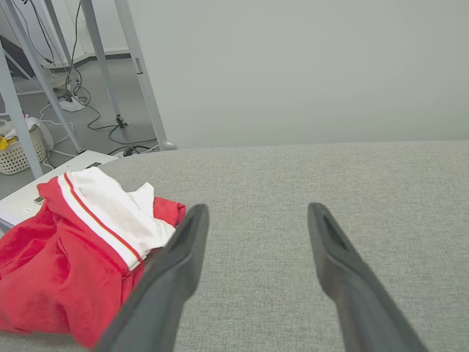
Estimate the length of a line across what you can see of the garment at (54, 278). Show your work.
Actual span ≈ 13.8 cm
Opposite edges: (16, 332), (120, 186)
Span in pixels = √((120 − 16)² + (332 − 186)²) = 179 px
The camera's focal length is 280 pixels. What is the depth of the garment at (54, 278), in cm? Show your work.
Distance from the camera = focal length × actual span ÷ span in pixels = 280 × 13.8 ÷ 179 = 21.6 cm
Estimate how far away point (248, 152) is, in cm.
41.4
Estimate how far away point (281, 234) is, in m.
0.272
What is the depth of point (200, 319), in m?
0.215
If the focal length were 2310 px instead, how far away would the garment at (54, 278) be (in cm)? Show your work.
Distance from the camera = focal length × actual span ÷ span in pixels = 2310 × 13.8 ÷ 179 = 178.1 cm
